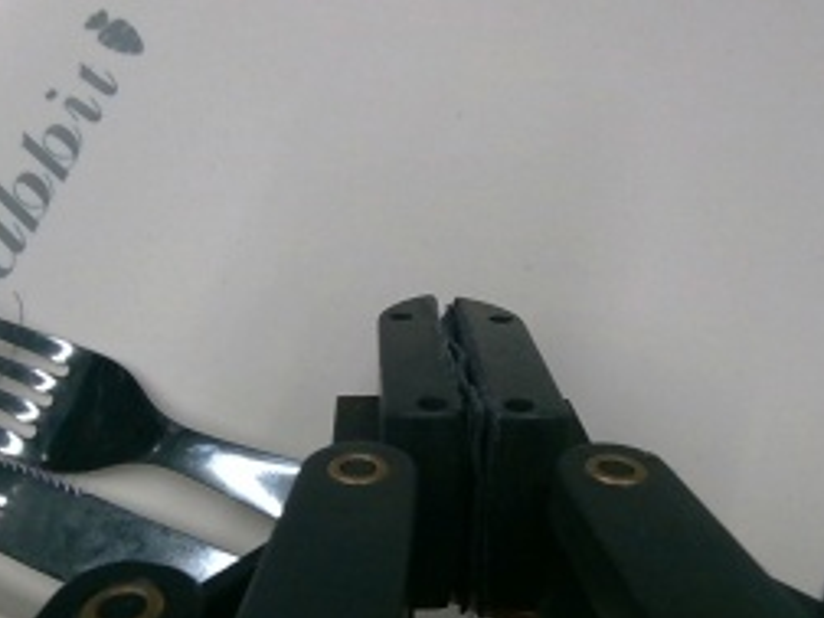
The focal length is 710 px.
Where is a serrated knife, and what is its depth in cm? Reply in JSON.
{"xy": [17, 511], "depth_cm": 12.6}
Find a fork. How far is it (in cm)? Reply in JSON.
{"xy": [89, 426], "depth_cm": 13.0}
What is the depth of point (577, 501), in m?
0.072
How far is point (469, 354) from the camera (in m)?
0.096
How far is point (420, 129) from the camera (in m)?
0.145
